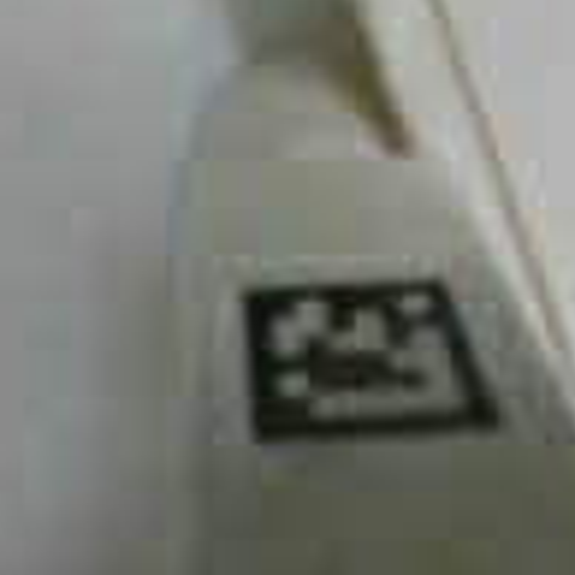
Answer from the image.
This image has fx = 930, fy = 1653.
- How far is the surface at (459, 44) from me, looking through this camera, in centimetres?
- 11.1 cm
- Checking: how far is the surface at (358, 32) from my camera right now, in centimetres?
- 13.7 cm
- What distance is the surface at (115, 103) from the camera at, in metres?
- 0.133 m
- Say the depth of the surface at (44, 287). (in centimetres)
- 13.6 cm
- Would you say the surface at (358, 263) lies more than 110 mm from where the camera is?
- nope
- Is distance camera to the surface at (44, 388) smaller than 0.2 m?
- yep
